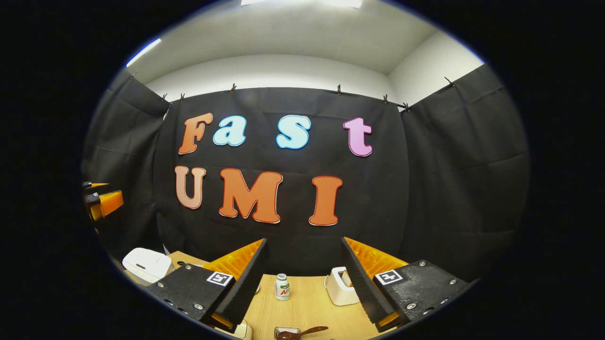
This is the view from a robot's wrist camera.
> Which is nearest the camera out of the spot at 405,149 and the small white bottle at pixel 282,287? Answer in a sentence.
Checking the spot at 405,149 against the small white bottle at pixel 282,287, the one with less depth is the small white bottle at pixel 282,287.
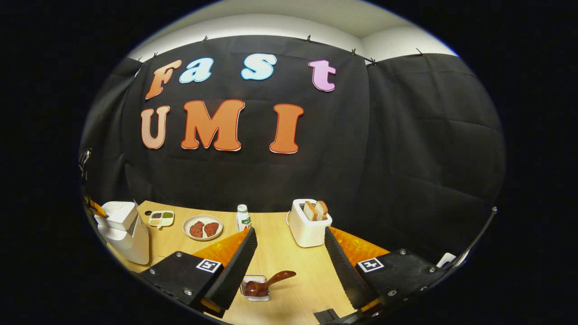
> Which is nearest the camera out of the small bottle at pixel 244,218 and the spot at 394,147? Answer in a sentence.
Checking the small bottle at pixel 244,218 against the spot at 394,147, the one with less depth is the small bottle at pixel 244,218.
